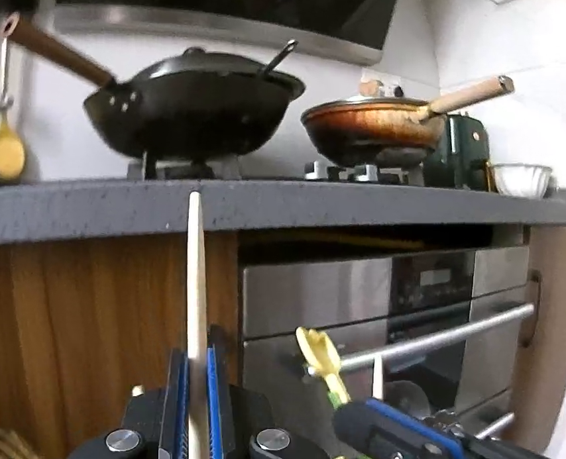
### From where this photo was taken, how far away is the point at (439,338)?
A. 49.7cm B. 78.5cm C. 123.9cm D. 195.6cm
A

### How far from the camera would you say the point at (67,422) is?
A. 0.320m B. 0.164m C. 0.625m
A

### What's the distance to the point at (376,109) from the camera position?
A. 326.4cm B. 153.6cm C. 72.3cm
C

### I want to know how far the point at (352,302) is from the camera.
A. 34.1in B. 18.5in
B

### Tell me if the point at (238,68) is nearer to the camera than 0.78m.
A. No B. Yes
B

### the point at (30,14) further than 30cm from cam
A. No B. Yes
B

